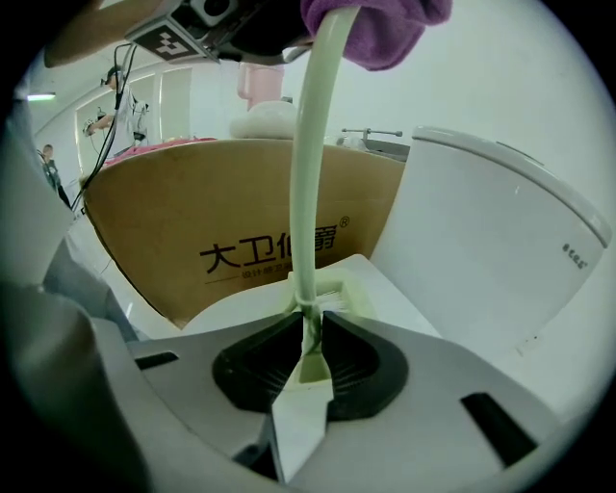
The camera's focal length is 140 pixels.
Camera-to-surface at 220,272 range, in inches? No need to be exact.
13 inches
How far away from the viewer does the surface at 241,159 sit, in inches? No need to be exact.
9 inches
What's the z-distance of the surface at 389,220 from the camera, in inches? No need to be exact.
12 inches
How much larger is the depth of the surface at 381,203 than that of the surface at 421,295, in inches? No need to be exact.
8 inches
